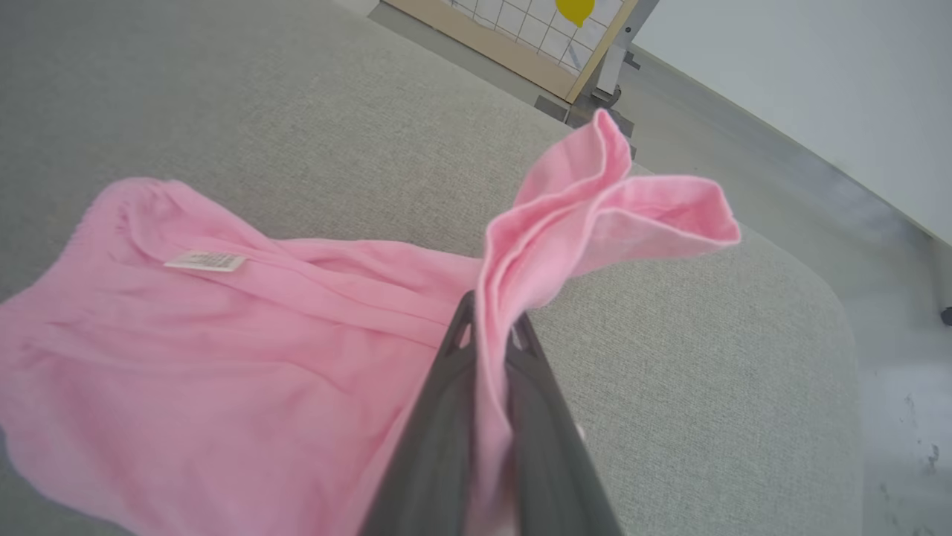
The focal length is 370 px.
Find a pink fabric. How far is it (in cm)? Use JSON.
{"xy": [210, 389], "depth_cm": 15.8}
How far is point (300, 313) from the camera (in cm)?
18.1
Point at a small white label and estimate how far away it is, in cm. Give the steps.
Location: (210, 261)
Opposite edges: (174, 258), (241, 263)
Size in the image = sqrt((241 - 174)^2 + (263 - 258)^2) = 67 px
Actual size: about 3.0 cm
Distance from the camera = focal length * actual size / size in the image = 370 * 3.0 / 67 = 16.6 cm
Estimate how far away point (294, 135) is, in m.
0.24
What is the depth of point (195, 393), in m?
0.16
